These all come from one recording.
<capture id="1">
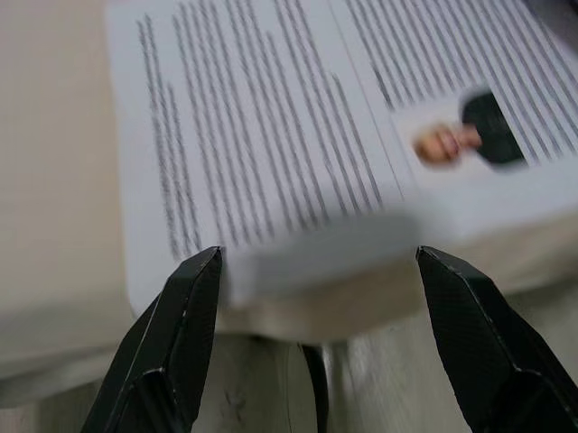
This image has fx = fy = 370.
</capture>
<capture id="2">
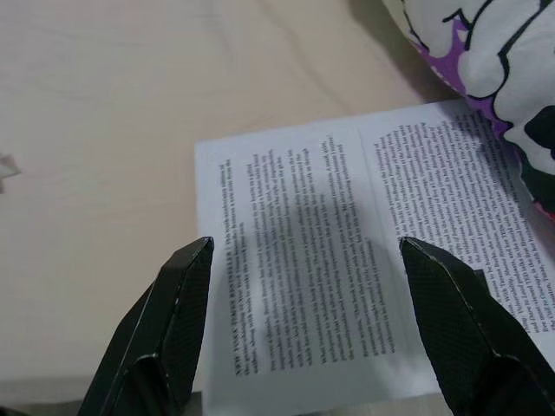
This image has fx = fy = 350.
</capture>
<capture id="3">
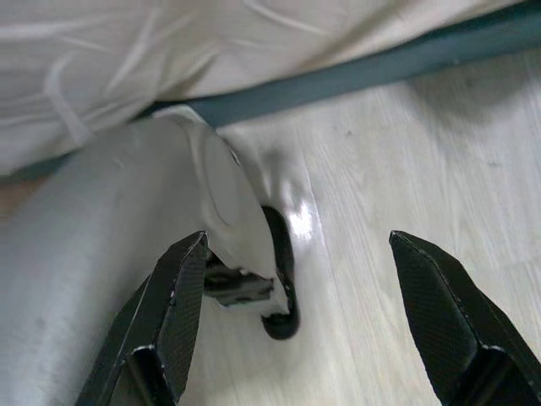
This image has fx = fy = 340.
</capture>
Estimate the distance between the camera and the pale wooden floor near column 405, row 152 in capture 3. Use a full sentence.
From where the picture was taken, the pale wooden floor near column 405, row 152 in capture 3 is about 53.5 cm away.
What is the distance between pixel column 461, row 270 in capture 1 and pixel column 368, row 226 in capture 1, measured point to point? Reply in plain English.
Straight-line distance, pixel column 461, row 270 in capture 1 to pixel column 368, row 226 in capture 1: 3.2 cm.
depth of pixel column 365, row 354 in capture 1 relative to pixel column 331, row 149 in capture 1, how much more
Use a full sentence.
Along the optical axis, pixel column 365, row 354 in capture 1 lies beyond pixel column 331, row 149 in capture 1 by 38.4 cm.
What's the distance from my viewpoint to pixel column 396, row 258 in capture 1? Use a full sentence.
The picture puts pixel column 396, row 258 in capture 1 at a depth of 11.6 cm.
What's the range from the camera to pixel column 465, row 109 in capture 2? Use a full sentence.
The distance between the camera and pixel column 465, row 109 in capture 2 comes out to 18.6 cm.
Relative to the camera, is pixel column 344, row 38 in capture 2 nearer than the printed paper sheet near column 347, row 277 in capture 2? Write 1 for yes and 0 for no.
0
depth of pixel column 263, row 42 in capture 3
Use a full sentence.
The z-distance from the camera to pixel column 263, row 42 in capture 3 is 24.6 cm.
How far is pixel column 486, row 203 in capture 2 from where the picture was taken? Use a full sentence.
The z-distance from the camera to pixel column 486, row 203 in capture 2 is 16.5 cm.
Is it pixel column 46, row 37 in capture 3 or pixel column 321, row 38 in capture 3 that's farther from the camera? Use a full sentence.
Ranking pixel column 46, row 37 in capture 3 and pixel column 321, row 38 in capture 3 by depth, the farther comes out as pixel column 321, row 38 in capture 3.
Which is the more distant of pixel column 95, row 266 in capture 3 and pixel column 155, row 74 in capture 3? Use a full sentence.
Between pixel column 95, row 266 in capture 3 and pixel column 155, row 74 in capture 3, the greater distance from the camera belongs to pixel column 155, row 74 in capture 3.
